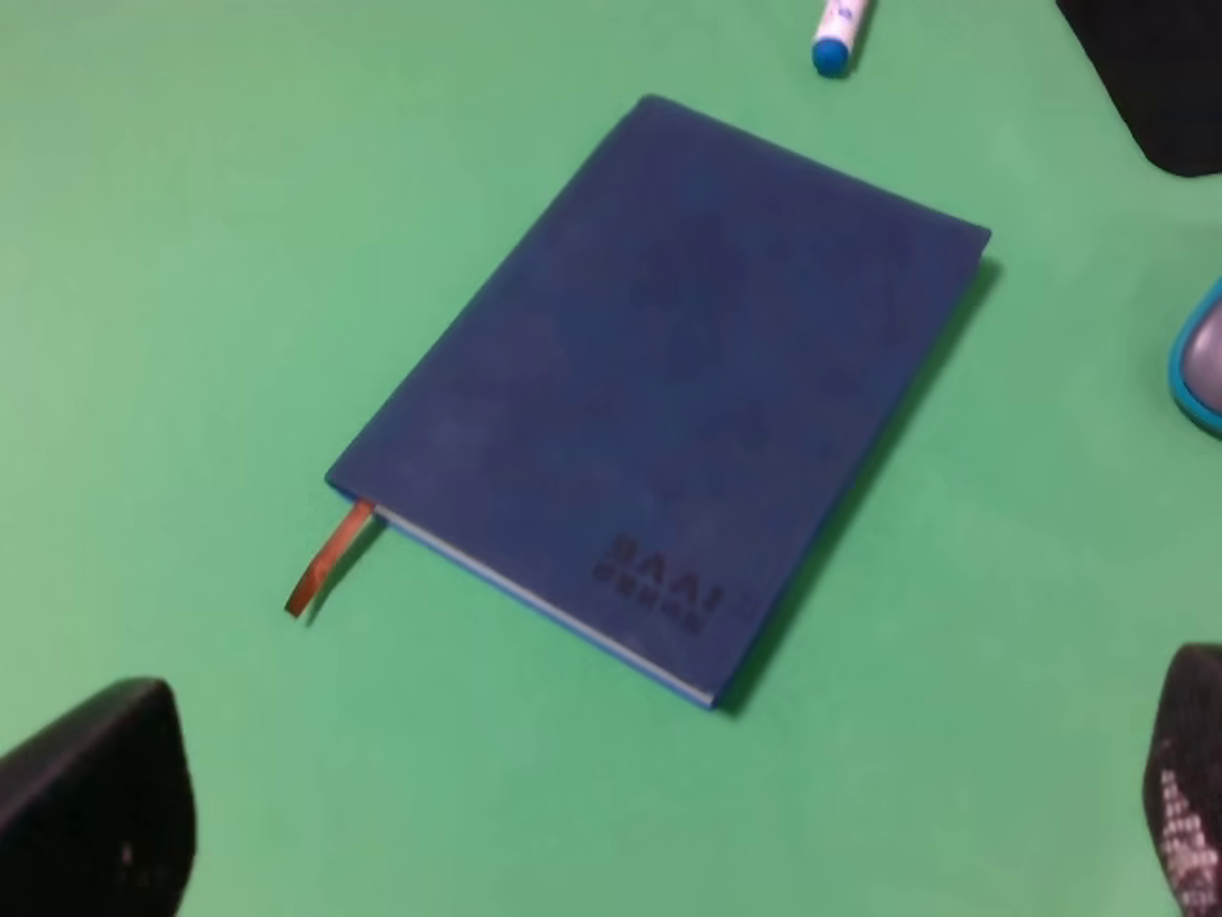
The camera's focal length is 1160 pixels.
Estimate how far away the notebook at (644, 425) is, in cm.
42.2
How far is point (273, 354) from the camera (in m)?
0.433
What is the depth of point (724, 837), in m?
0.349
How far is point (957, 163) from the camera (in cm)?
47.3
